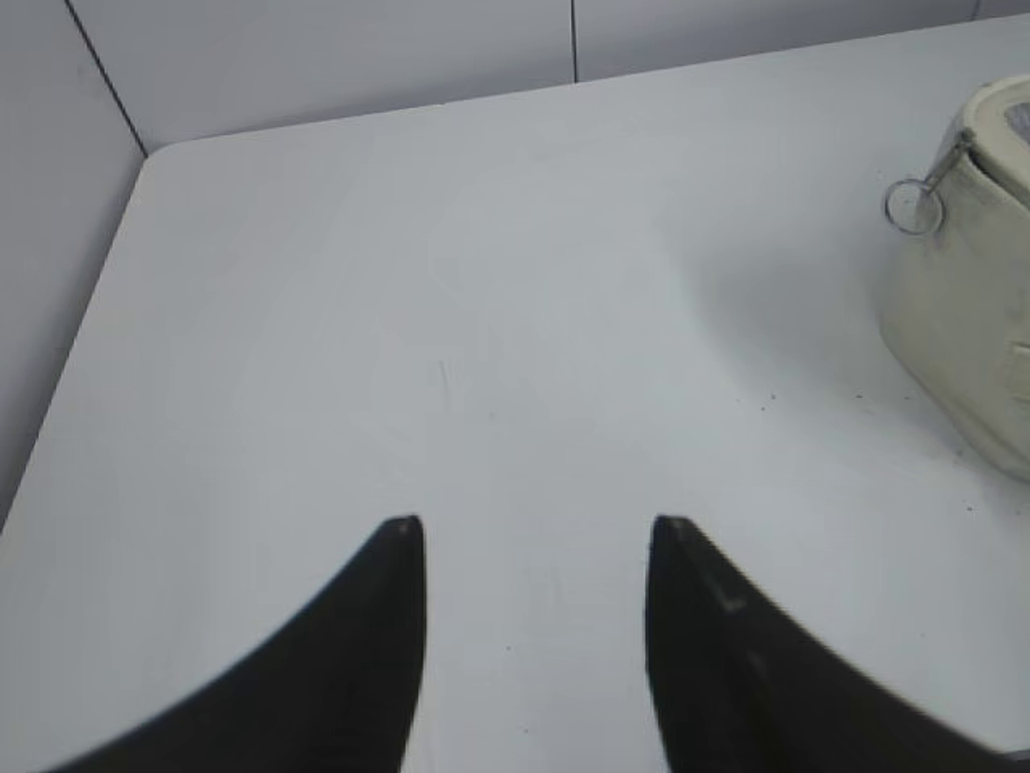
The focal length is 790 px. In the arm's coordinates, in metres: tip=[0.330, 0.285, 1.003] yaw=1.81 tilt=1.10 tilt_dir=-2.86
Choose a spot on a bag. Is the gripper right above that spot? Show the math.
Bag: at (974, 308)
Where the gripper would land: below the image
Offset right in the image ≈ 0.194 m
Offset up in the image ≈ 0.209 m
Image right, in the arm's axes = (cos(yaw), sin(yaw)) = (cos(1.81), sin(1.81)) = (-0.237, 0.972)
Image up, in the arm's axes = (-sin(yaw), cos(yaw)) = (-0.972, -0.237)
Move = offset right · image right + offset up · image up = 0.194 · (-0.237, 0.972) + 0.209 · (-0.972, -0.237) = (-0.249, 0.139) m
Target = tip + move = (0.330, 0.285) + (-0.249, 0.139) = (0.081, 0.424) m
Length of the move = √((-0.249)² + 0.139²) = 0.285 m
Lined up (within 0.02 m)? 0.285 ≥ 0.02, so no
